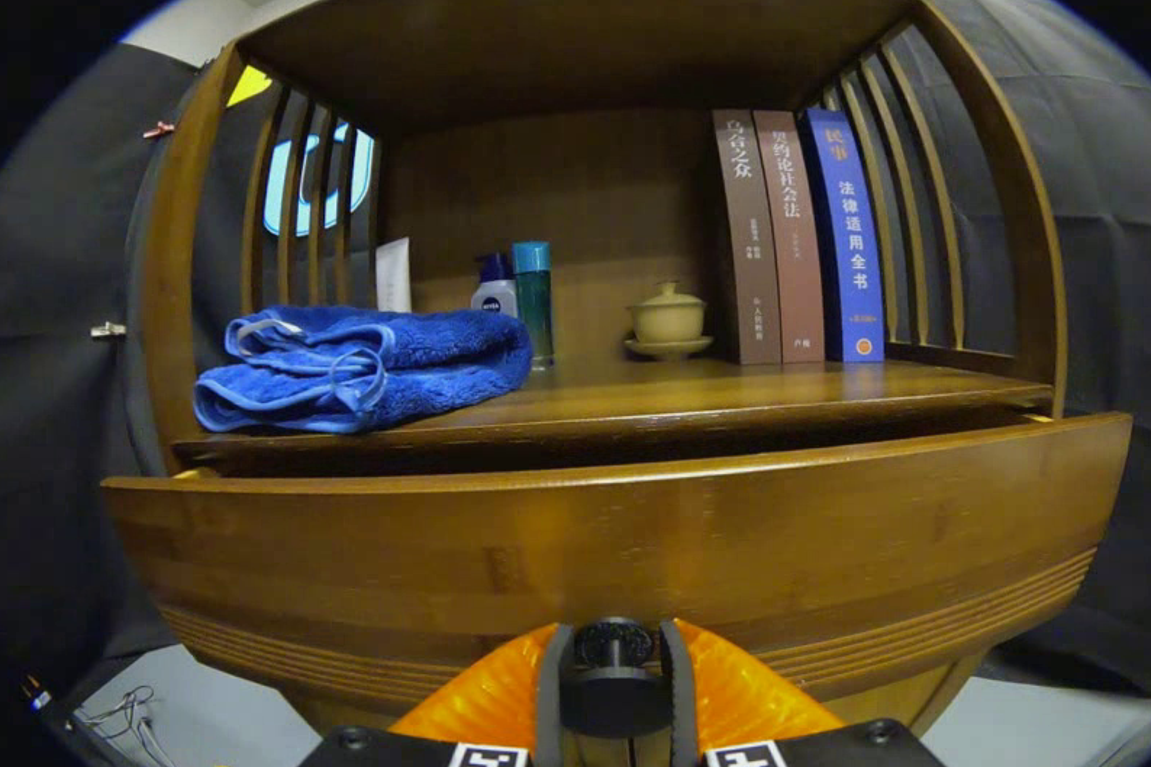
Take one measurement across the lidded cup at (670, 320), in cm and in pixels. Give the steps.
True size ≈ 7.1 cm
Opposite edges: (632, 327), (703, 315)
Size in the image = √((703 - 632)² + (327 - 315)²) = 72 px
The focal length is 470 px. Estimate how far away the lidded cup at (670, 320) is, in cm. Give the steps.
Distance from the camera = focal length × true size / size in the image = 470 × 7.1 / 72 = 46.3 cm
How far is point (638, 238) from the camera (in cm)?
50.9
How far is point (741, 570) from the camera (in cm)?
13.8
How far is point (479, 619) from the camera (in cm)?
13.9
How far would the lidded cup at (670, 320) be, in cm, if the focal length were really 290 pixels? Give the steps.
Distance from the camera = focal length × true size / size in the image = 290 × 7.1 / 72 = 28.6 cm
